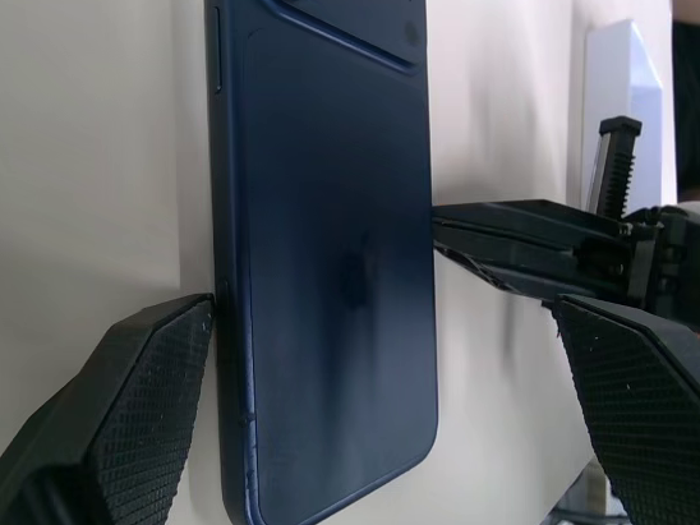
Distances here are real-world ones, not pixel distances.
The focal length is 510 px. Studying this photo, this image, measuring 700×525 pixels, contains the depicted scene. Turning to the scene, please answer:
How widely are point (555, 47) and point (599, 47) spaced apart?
54 mm

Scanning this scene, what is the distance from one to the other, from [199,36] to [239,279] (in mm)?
54

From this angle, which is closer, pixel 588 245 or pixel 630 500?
pixel 630 500

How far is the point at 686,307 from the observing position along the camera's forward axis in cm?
16.7

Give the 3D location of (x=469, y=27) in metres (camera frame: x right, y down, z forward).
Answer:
(0.048, -0.095, 0.203)

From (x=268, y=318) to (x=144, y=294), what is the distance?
0.083 ft

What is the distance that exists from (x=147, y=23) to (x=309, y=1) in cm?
3.8

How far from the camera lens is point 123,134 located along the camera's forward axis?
96mm

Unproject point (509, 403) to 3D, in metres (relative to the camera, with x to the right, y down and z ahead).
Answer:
(0.075, 0.066, 0.237)

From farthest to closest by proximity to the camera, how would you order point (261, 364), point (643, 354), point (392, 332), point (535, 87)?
point (535, 87) > point (392, 332) > point (261, 364) > point (643, 354)

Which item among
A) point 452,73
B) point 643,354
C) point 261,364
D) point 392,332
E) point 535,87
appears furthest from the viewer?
point 535,87

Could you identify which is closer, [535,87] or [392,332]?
[392,332]

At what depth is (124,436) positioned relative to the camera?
0.203 ft

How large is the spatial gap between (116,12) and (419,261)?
0.102 metres

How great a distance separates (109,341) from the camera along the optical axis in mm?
71

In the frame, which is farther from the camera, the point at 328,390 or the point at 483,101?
the point at 483,101

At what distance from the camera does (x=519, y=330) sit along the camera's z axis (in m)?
0.244

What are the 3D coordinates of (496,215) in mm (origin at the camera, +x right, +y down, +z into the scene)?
(46, -15, 159)

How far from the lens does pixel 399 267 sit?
0.484 feet

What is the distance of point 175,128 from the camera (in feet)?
0.340

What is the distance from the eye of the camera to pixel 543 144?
0.260m

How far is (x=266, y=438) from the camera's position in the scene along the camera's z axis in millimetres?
104

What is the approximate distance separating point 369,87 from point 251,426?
92mm
